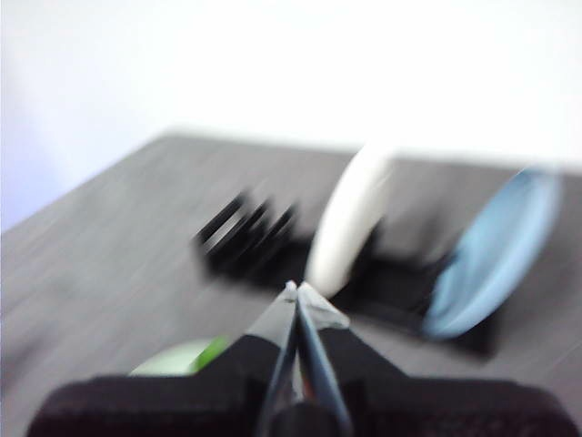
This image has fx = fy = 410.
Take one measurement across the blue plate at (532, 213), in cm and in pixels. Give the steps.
Physical span: about 19.3 cm
Opposite edges: (438, 338), (548, 173)
Span in the image = sqrt((548 - 438)^2 + (338 - 173)^2) = 198 px
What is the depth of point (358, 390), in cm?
6.4
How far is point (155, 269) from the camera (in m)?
0.655
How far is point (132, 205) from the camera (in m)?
0.831
